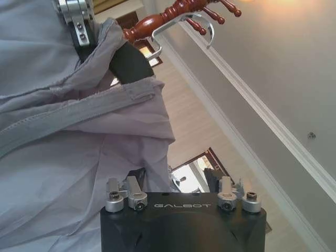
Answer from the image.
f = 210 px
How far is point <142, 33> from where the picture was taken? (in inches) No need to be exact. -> 35 in
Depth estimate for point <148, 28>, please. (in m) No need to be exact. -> 0.89 m
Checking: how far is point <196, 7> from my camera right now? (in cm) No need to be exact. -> 92 cm
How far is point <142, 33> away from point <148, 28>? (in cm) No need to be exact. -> 3 cm
